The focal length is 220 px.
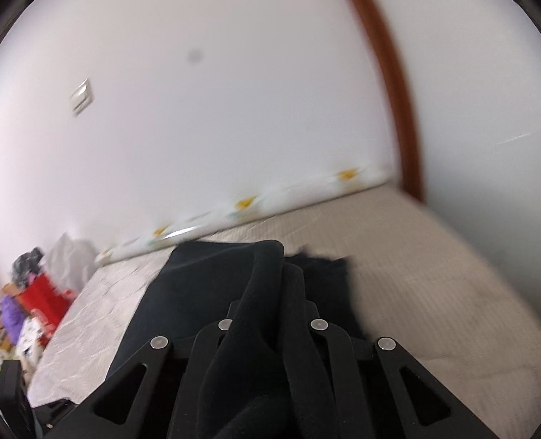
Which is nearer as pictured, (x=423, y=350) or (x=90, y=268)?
(x=423, y=350)

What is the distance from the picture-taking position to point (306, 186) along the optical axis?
0.494m

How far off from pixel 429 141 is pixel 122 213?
2.735 feet

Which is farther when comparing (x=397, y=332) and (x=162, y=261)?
(x=162, y=261)

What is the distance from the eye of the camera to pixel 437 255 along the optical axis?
0.756 feet

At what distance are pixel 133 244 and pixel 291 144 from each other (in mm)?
502

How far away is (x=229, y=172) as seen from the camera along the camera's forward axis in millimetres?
520

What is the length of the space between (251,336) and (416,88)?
1.825ft

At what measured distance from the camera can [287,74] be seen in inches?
17.19

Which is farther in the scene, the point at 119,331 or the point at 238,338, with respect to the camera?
the point at 119,331

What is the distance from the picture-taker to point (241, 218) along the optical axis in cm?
50.2

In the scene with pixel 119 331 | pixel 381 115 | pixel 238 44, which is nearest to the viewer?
pixel 119 331

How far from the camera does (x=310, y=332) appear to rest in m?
0.080

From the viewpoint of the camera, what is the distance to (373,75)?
1.413 feet

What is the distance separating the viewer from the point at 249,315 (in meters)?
0.090

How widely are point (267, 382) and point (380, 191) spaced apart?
0.473 m

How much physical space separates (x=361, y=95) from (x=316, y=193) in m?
0.280

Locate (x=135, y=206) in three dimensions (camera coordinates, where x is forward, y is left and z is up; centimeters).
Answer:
(54.4, 38.3, 3.9)

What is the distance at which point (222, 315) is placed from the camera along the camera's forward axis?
0.639ft

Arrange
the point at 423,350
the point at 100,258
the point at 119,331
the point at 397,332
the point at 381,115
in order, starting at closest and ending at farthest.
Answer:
the point at 423,350 → the point at 397,332 → the point at 119,331 → the point at 381,115 → the point at 100,258

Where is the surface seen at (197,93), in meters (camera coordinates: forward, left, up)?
(0.446, 0.173, 0.302)

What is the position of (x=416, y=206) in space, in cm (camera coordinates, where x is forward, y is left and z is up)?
(34.8, -27.2, 2.6)

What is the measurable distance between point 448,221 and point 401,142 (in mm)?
228
